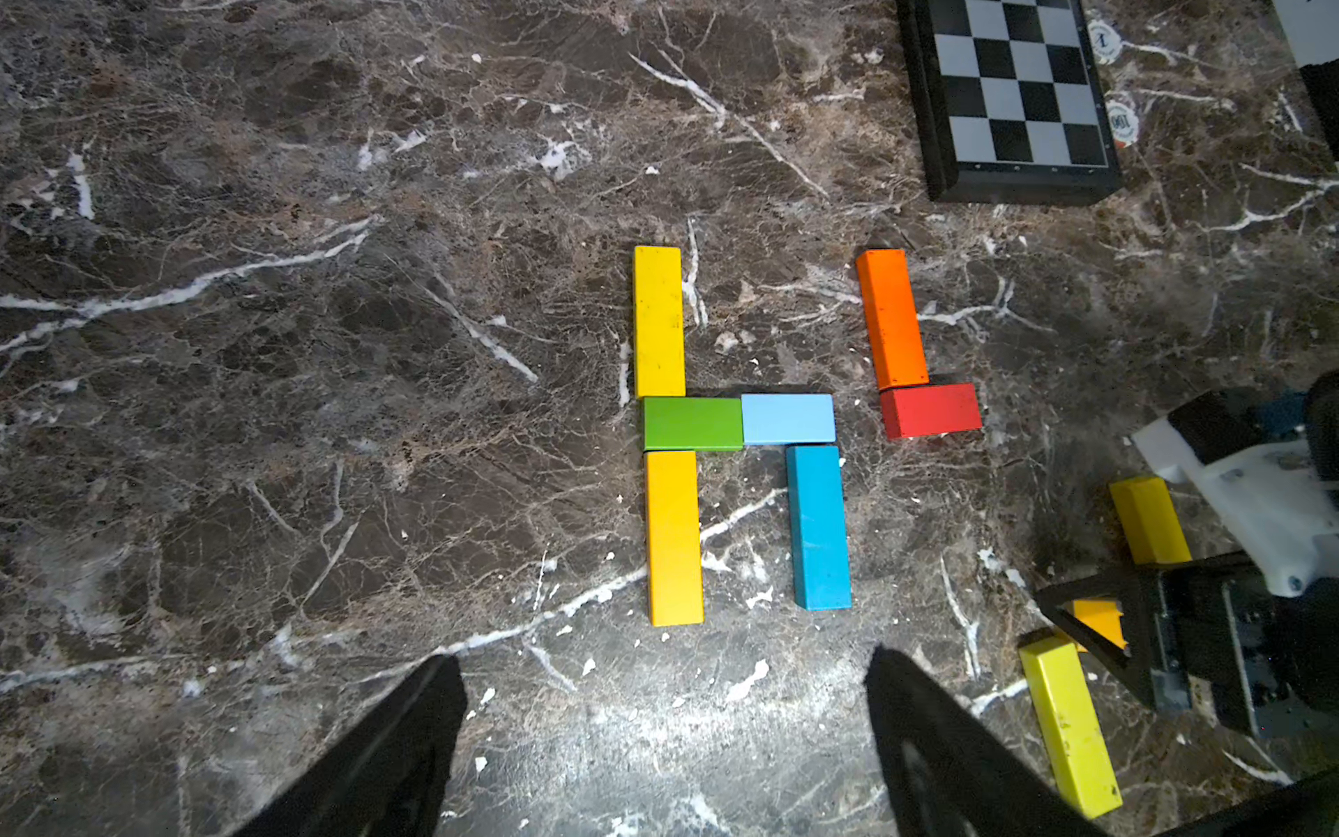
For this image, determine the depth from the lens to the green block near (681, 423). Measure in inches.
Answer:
Estimated at 11.0 inches.
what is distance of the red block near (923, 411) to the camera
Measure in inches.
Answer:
Approximately 12.0 inches.
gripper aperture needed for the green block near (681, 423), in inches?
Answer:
Just about 1.2 inches.
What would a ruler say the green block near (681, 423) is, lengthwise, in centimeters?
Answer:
I make the green block near (681, 423) about 6.0 centimeters.
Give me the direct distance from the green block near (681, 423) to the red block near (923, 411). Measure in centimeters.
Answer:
Best guess: 16.2 centimeters.
